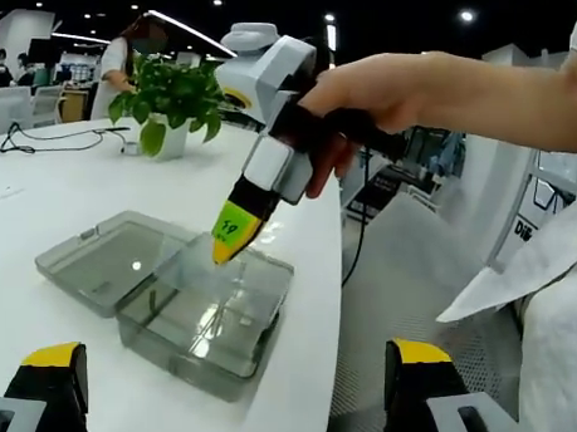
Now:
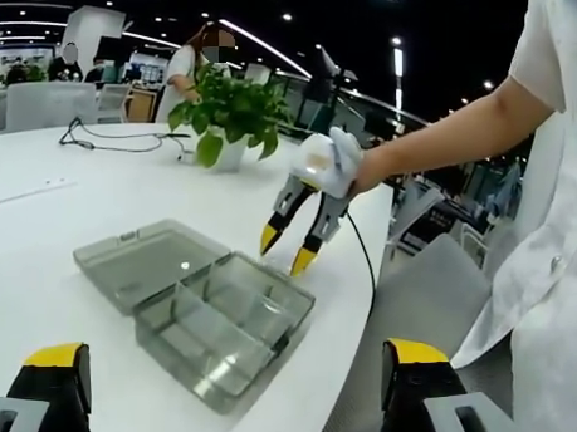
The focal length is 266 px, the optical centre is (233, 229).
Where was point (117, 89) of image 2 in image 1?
[50, 92]
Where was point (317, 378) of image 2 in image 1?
[311, 345]
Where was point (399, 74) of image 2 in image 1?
[332, 49]
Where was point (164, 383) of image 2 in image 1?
[163, 382]
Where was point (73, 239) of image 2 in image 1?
[32, 246]
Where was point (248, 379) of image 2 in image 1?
[248, 360]
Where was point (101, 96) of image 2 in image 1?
[35, 100]
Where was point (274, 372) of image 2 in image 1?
[271, 349]
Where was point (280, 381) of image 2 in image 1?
[278, 354]
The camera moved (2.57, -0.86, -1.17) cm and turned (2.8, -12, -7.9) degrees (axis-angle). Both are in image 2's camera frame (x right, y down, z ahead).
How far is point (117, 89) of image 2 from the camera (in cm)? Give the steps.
Same point in image 1: (50, 92)
Lens distortion: too large to triangulate
Depth by eye ≈ 237.7 cm
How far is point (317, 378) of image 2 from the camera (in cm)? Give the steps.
Same point in image 1: (311, 345)
Lens distortion: too large to triangulate
Depth by eye ≈ 23.7 cm
